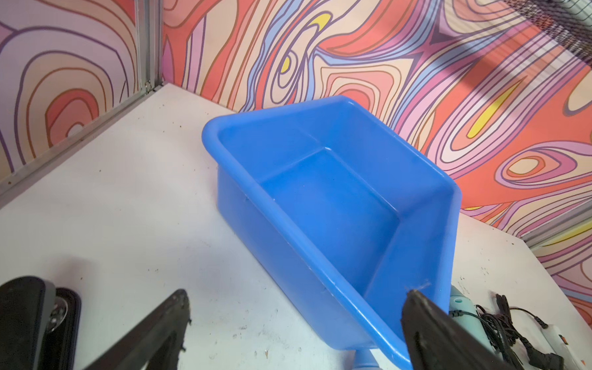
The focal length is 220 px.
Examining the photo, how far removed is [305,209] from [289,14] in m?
0.353

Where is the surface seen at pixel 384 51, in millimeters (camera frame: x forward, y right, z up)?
(450, 184, 259)

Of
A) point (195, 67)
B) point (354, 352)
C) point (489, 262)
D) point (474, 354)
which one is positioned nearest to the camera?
point (474, 354)

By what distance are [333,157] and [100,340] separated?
478 mm

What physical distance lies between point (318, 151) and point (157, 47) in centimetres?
40.0

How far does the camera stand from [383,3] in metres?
0.402

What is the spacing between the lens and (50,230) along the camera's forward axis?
23.2cm

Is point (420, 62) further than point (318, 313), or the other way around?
point (420, 62)

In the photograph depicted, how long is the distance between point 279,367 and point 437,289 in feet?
0.600

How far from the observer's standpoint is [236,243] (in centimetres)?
30.7

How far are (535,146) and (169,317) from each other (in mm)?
818

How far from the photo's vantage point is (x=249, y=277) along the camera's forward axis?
0.938ft

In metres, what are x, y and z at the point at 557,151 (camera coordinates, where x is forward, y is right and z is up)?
(0.561, 0.664, 0.080)

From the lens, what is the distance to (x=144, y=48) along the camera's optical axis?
43.5 centimetres

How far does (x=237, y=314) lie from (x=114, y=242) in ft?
0.513

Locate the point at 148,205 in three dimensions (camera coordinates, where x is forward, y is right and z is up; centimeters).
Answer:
(29.0, -19.2, -2.4)

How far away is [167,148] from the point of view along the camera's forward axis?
35.8cm

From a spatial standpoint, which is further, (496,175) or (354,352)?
(496,175)

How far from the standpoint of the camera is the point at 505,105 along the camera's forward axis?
0.503 m

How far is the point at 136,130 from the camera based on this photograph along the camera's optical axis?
35.6cm

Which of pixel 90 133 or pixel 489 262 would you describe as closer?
pixel 90 133

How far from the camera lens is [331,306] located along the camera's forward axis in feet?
0.699

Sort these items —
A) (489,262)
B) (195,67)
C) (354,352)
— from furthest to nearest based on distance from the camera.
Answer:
(489,262) > (195,67) > (354,352)
